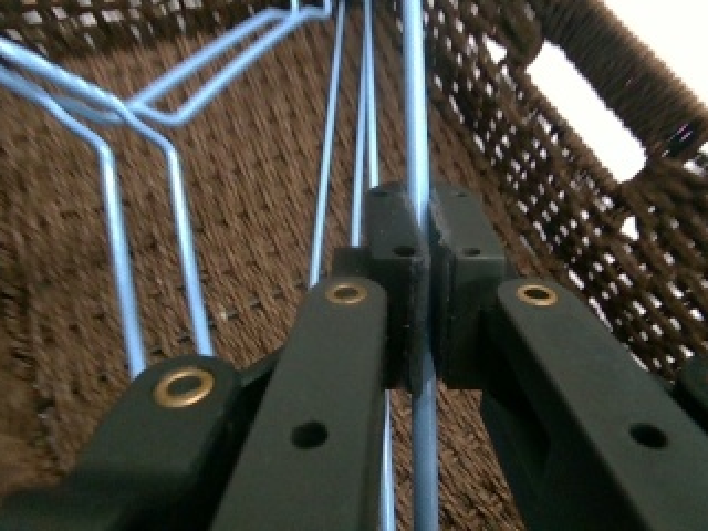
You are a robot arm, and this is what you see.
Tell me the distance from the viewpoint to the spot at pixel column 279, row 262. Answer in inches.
9.2 in.
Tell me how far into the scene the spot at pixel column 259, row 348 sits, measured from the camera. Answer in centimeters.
21.2 cm.
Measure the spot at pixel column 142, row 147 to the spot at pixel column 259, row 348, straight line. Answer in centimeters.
12.0 cm.
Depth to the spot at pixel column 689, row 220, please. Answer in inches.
7.6 in.
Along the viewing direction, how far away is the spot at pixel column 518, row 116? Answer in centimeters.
24.7 cm.
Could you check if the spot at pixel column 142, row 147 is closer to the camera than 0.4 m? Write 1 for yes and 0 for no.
1
